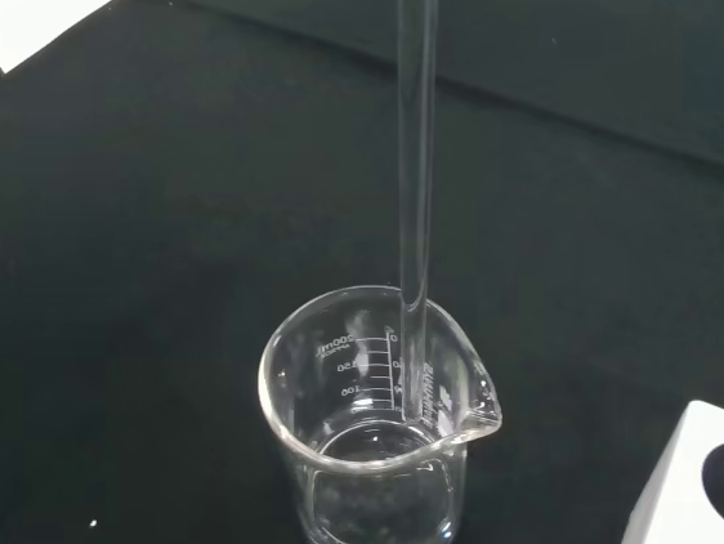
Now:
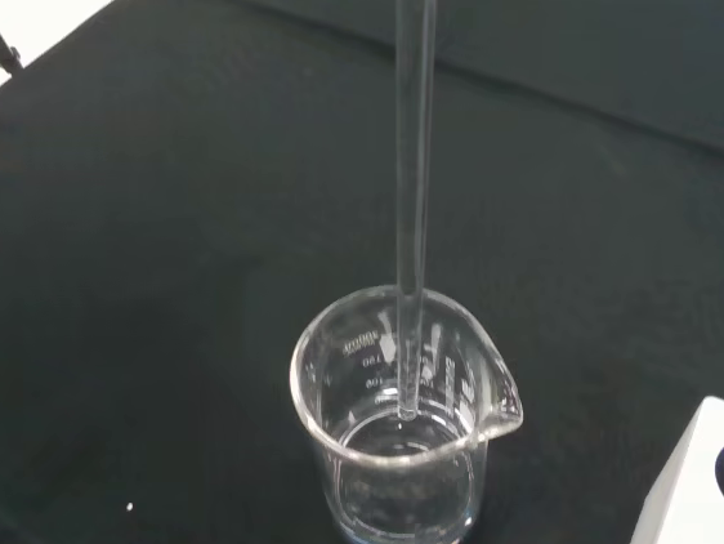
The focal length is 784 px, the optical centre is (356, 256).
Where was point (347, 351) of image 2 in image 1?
[320, 355]
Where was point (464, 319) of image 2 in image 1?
[443, 320]
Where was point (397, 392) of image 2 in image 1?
[375, 403]
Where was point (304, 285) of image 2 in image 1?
[281, 294]
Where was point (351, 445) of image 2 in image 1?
[325, 453]
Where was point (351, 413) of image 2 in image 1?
[326, 423]
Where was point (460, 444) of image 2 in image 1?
[435, 447]
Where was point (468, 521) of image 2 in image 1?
[447, 535]
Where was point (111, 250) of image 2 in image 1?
[83, 259]
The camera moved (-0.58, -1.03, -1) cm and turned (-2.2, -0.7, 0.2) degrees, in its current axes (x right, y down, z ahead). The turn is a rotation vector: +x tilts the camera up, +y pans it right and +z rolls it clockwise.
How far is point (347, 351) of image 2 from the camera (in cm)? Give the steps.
Match in image 1: (320, 355)
Lens distortion: small
Without the rotation = (320, 355) rotated by (2.2, 0.7, -0.2) degrees = (330, 325)
Disparity in y = 325 - 351 = -26 px
Pixels from centre = 325 - 256 = 69 px
Depth = (focal length * move down - pixels from centre * move ahead) / disparity = (784 * (-1.03) - 69 * (-1)) / (-26) = (-807.52 - (-69)) / (-26) = -738.52 / (-26) = 28.4 cm
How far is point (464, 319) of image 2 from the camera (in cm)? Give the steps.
Match in image 1: (443, 320)
Lens distortion: small
Without the rotation = (443, 320) rotated by (2.2, 0.7, -0.2) degrees = (453, 290)
Disparity in y = 290 - 319 = -29 px
Pixels from centre = 290 - 256 = 34 px
Depth = (focal length * move down - pixels from centre * move ahead) / disparity = (784 * (-1.03) - 34 * (-1)) / (-29) = (-807.52 - (-34)) / (-29) = -773.52 / (-29) = 26.7 cm
